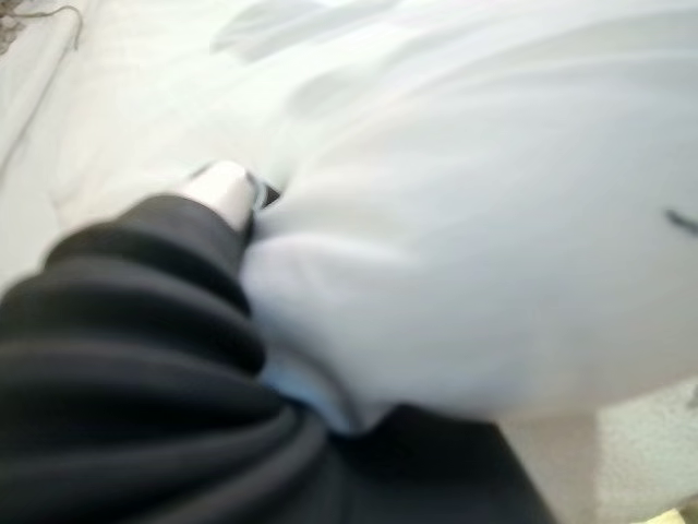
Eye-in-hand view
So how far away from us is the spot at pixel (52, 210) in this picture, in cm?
27.5

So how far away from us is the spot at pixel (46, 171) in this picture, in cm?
30.4

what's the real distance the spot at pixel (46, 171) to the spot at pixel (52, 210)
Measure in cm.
5.9

